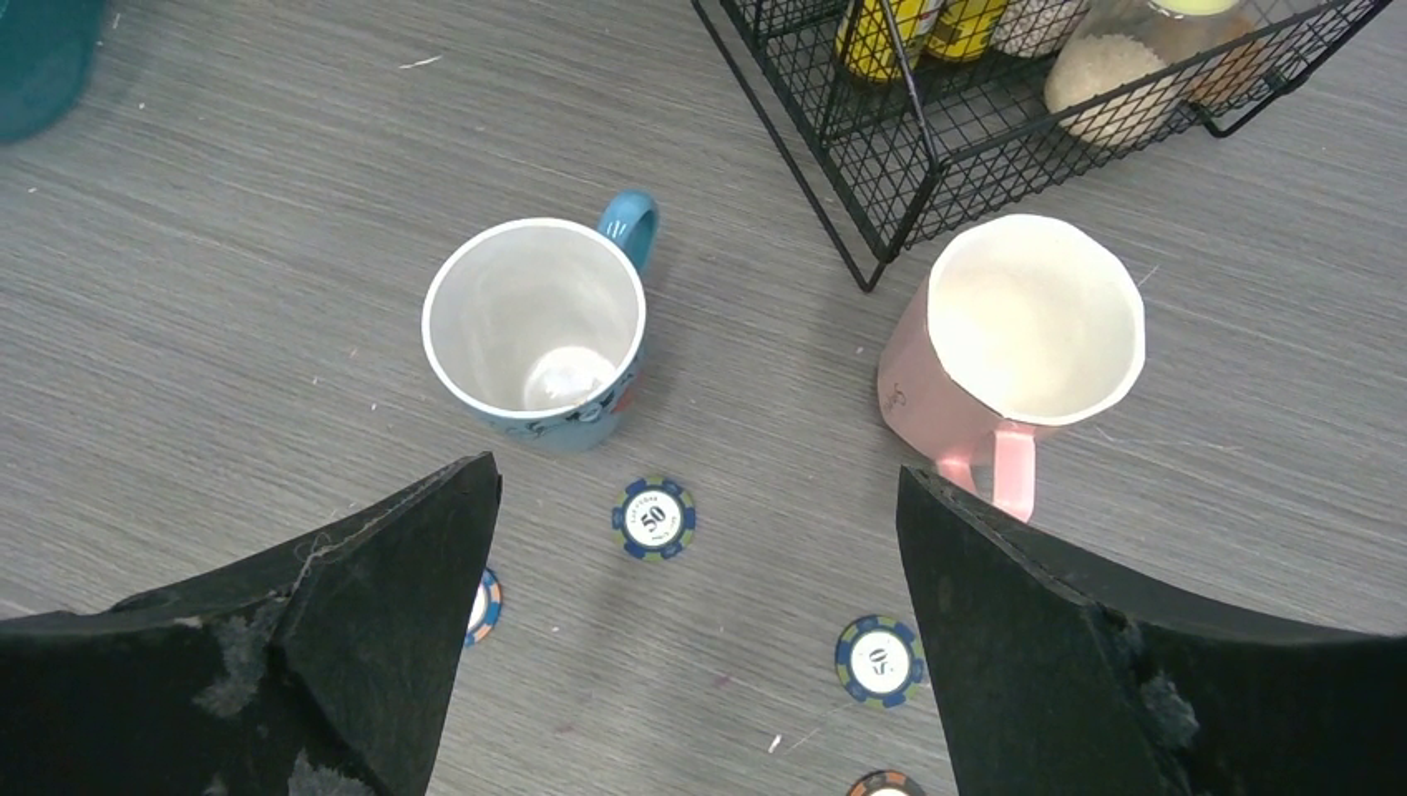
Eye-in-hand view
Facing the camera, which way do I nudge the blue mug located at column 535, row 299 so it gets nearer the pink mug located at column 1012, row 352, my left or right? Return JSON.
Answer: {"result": "left"}
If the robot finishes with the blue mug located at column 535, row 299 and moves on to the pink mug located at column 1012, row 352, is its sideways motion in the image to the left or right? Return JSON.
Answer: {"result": "right"}
